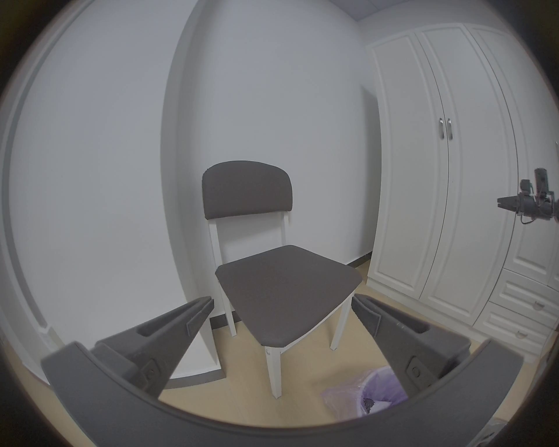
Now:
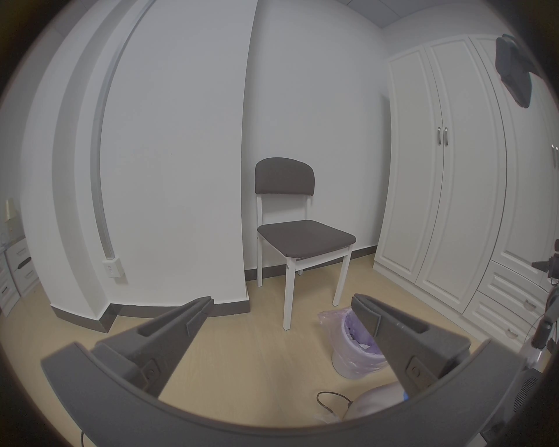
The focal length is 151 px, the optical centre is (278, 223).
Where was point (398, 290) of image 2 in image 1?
[399, 309]
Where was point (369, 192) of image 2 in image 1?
[356, 197]
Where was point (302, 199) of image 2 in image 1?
[276, 217]
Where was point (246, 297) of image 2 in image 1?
[216, 364]
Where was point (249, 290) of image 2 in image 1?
[220, 347]
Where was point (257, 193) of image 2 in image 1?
[208, 218]
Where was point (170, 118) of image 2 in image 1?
out of view
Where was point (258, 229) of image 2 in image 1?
[217, 272]
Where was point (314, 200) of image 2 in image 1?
[292, 215]
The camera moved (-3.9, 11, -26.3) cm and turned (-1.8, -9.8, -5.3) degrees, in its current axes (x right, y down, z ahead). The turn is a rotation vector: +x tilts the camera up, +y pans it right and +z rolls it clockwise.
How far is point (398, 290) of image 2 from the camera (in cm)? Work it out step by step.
Same point in image 1: (399, 309)
Lens distortion: too large to triangulate
Estimated depth ~ 85.1 cm
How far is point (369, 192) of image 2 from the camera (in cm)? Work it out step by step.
Same point in image 1: (356, 197)
Lens distortion: too large to triangulate
Estimated depth ~ 117.2 cm
